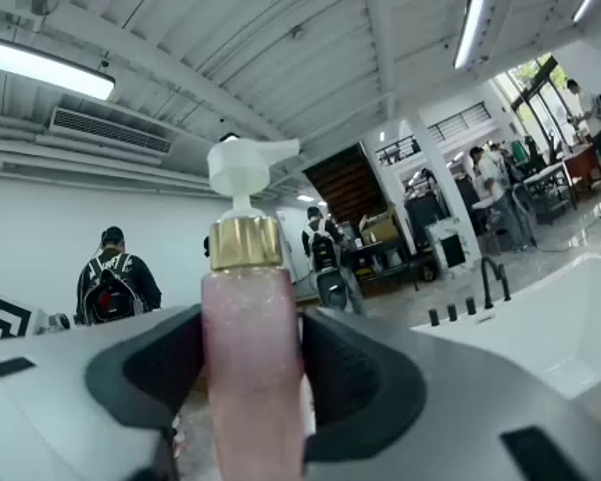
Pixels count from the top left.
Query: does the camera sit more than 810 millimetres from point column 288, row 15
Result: yep
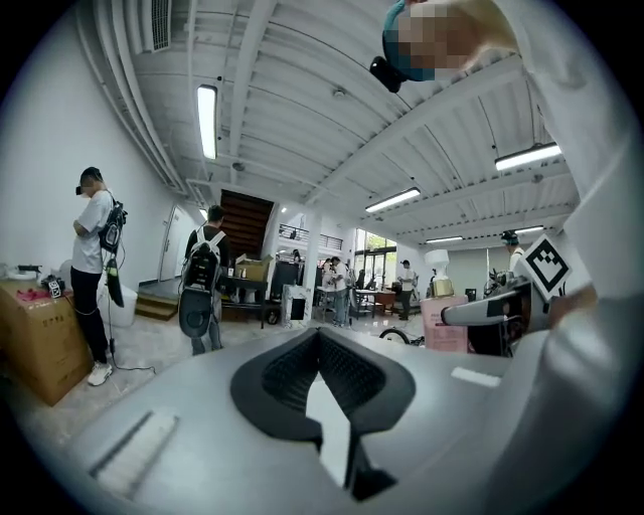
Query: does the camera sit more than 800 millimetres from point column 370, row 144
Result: yep
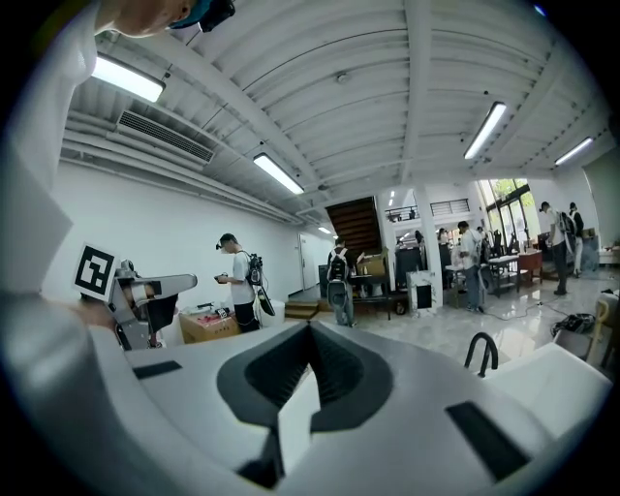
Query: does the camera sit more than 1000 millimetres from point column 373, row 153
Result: yep
